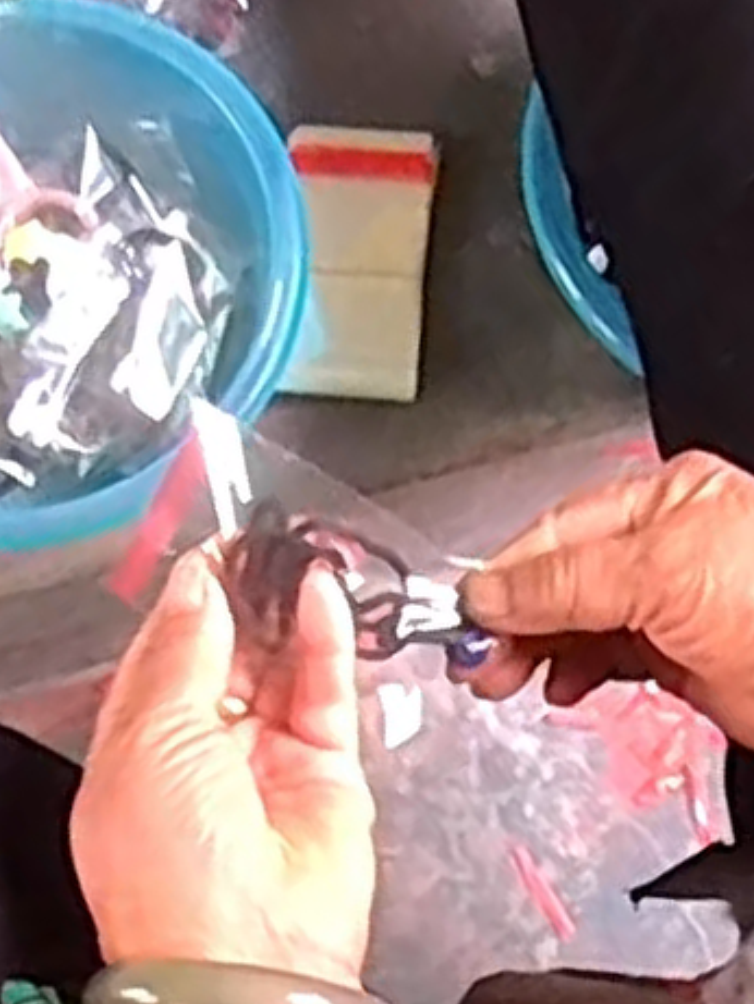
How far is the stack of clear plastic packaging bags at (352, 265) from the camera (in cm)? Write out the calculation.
Edge pixels: (367, 129), (353, 402)
True size ≈ 12.0 cm
Size in pixels = √((367 - 353)² + (402 - 129)²) = 273 px
Focal length ≈ 1490 px
Depth = focal length × true size / size in pixels = 1490 × 12.0 / 273 = 65.5 cm
